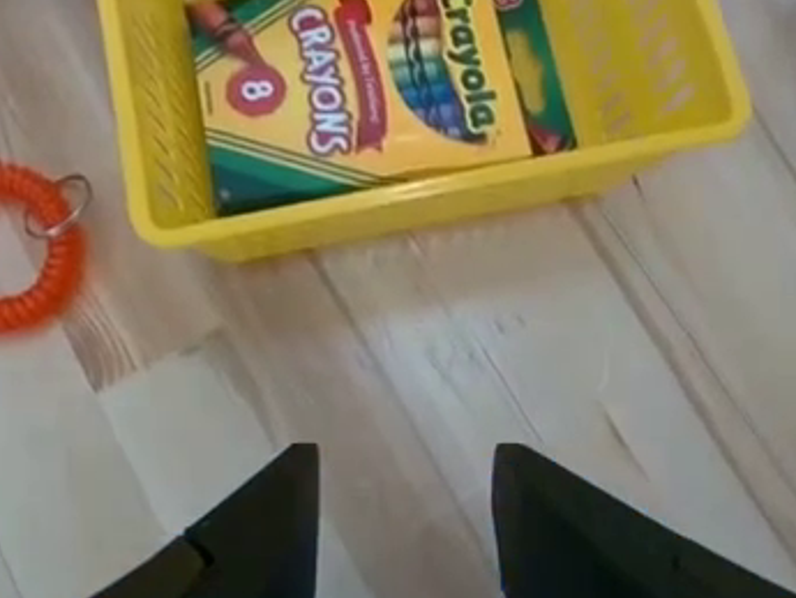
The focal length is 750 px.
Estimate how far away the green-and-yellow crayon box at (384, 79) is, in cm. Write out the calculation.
Real size ≈ 9.5 cm
Edges: (203, 111), (505, 58)
Size in the image = sqrt((505 - 203)^2 + (111 - 58)^2) = 307 px
Depth = focal length * real size / size in the image = 750 * 9.5 / 307 = 23.2 cm
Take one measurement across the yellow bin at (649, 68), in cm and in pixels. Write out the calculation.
Real size ≈ 15.5 cm
Edges: (114, 93), (746, 93)
Size in the image = 746 - 114 = 632 px
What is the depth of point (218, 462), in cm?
22.1
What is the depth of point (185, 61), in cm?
23.5
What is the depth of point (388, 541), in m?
0.217
